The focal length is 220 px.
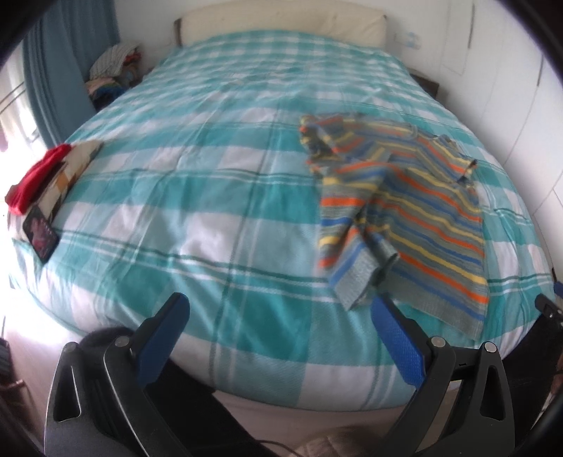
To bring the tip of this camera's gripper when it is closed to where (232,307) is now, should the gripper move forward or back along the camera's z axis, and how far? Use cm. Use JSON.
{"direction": "forward", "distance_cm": 8.3}

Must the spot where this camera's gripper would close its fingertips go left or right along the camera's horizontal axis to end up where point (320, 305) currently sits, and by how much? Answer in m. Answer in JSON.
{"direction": "right", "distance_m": 0.044}

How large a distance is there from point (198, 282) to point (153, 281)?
6.2 cm

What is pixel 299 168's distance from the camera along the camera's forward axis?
1.131 ft

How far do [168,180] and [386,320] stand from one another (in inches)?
14.64

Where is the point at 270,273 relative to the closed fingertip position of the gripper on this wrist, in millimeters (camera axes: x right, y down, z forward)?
(-10, 10, 109)

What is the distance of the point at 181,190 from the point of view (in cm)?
31.9

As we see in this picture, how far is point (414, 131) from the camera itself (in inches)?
16.46

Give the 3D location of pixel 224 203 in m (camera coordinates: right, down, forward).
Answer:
(-0.079, -0.042, 0.302)

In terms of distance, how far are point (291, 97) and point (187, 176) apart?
0.374 meters

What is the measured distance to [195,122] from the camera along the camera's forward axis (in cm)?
45.8

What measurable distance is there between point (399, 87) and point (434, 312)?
93.0 centimetres

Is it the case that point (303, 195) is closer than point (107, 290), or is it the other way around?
point (107, 290)

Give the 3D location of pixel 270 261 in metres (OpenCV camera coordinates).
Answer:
(-0.010, 0.033, 0.248)

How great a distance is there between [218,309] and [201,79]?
3.314 feet

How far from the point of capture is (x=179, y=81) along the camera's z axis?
0.834 meters

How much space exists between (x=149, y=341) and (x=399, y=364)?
0.338 feet

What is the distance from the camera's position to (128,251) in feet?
0.835

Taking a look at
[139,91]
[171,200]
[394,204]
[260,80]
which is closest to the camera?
[394,204]

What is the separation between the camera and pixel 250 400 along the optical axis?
0.180 meters

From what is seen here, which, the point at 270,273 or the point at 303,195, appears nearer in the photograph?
the point at 270,273

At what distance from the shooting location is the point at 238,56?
3.275 ft

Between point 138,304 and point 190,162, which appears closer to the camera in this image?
point 138,304

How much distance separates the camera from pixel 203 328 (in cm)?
19.8

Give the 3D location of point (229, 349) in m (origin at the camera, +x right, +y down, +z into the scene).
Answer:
(-0.049, 0.115, 0.188)

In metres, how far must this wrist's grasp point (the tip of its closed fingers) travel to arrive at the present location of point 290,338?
0.096

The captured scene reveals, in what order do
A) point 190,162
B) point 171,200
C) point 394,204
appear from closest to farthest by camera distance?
point 394,204 → point 171,200 → point 190,162
